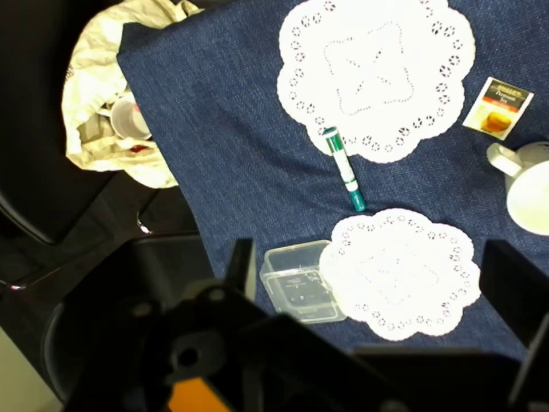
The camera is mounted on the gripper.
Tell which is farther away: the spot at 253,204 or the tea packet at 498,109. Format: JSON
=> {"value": "spot at 253,204"}
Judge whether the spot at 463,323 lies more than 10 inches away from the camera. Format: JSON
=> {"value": true}
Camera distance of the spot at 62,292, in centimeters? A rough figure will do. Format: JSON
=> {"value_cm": 208}
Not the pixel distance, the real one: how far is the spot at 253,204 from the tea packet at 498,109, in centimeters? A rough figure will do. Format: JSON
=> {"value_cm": 37}
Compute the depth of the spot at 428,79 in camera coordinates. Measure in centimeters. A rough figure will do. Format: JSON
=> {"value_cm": 52}
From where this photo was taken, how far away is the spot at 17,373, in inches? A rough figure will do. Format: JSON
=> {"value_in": 87}
